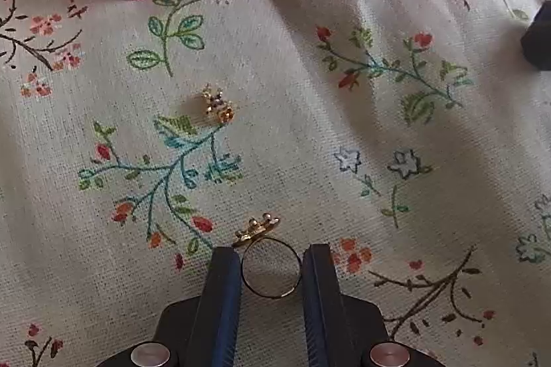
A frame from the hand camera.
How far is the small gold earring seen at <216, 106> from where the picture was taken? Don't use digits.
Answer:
fourteen centimetres
